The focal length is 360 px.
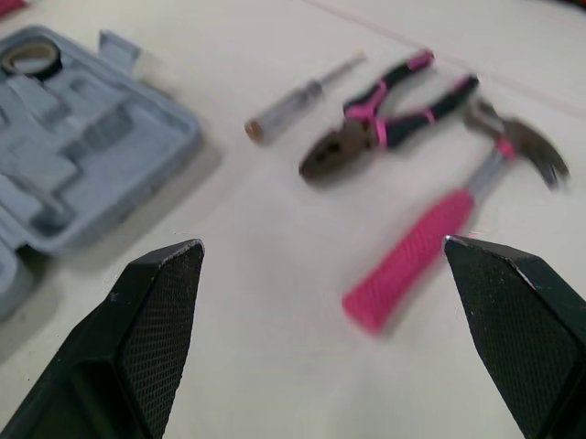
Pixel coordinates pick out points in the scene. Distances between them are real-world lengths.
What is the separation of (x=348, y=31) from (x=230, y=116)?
149 mm

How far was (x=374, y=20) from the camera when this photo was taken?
334mm

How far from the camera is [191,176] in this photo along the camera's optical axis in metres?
0.230

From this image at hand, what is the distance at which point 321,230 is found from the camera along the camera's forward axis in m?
0.214

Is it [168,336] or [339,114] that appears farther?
[339,114]

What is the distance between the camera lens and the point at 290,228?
21.5cm

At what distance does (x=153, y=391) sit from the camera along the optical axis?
2.61 inches

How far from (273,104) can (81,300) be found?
18.0cm

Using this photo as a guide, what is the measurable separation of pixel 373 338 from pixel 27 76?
31.1 cm

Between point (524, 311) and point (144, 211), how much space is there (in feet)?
0.653

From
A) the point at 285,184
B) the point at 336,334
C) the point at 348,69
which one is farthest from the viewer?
the point at 348,69

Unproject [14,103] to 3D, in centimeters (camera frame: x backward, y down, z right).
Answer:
(-26.0, -8.6, -20.4)

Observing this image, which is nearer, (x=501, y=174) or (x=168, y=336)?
(x=168, y=336)

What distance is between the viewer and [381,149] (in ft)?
0.805

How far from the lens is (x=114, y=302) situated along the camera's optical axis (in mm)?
64

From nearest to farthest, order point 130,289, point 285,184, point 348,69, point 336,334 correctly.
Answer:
point 130,289 < point 336,334 < point 285,184 < point 348,69

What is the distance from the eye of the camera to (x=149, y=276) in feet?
0.227

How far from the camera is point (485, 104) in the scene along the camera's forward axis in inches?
10.21

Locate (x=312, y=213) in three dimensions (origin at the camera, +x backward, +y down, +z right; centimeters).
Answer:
(-22.0, -0.4, 1.1)

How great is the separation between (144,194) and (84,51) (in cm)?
15.7

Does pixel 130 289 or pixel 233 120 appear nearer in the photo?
pixel 130 289

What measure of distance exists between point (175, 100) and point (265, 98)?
0.068 meters

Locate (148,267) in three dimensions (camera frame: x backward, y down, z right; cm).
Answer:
(-7.2, 0.9, -2.9)
